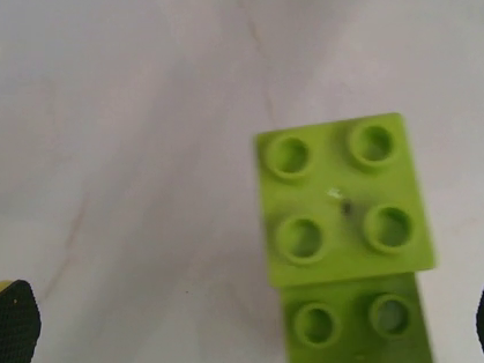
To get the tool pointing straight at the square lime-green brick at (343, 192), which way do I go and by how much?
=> 1.8 centimeters to the right / 2.0 centimeters up.
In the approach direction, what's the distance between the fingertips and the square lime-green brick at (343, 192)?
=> Approximately 1.1 centimeters.
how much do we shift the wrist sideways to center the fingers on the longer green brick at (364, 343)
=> 2.3 centimeters to the right.
